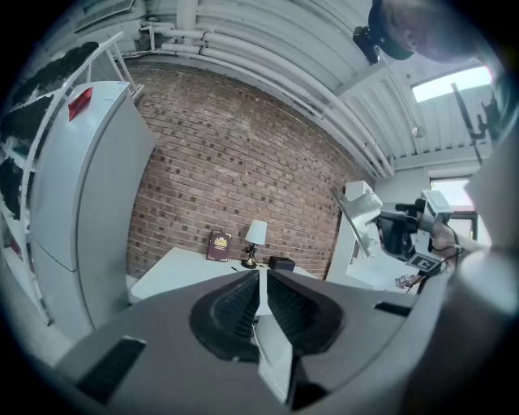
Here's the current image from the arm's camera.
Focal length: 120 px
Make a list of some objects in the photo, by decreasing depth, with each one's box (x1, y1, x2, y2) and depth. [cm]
1. black box: [268, 256, 295, 272]; 95.9 cm
2. table lamp: [241, 220, 267, 269]; 90.5 cm
3. dark red book: [206, 231, 232, 262]; 85.5 cm

